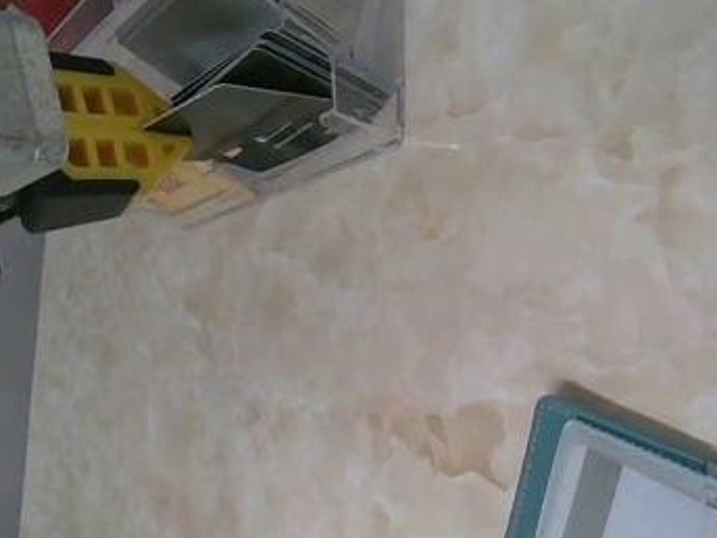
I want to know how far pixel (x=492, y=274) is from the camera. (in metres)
0.274 m
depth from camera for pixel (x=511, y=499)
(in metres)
0.254 m
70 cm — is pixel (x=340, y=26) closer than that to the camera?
yes
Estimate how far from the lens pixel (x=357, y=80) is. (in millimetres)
319 mm
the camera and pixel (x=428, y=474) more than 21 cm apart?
yes
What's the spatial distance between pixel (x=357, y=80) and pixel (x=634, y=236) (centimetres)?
13.5 cm
